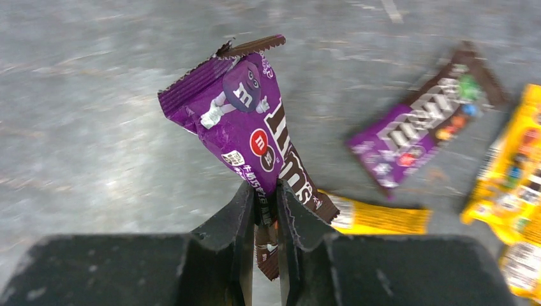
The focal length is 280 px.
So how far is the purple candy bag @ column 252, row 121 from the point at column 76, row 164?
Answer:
17.0 cm
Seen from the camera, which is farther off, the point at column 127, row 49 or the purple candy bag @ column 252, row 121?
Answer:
The point at column 127, row 49
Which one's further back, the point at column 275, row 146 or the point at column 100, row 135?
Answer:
The point at column 100, row 135
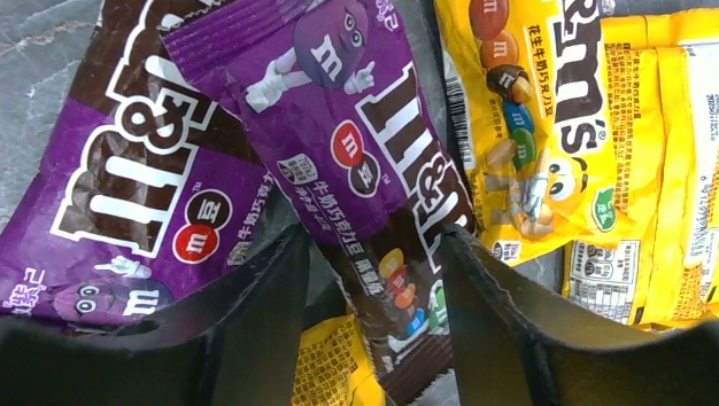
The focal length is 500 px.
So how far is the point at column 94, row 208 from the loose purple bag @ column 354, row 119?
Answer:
6.3 cm
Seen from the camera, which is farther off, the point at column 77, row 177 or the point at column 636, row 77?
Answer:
The point at column 636, row 77
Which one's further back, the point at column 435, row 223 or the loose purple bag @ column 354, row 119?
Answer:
The point at column 435, row 223
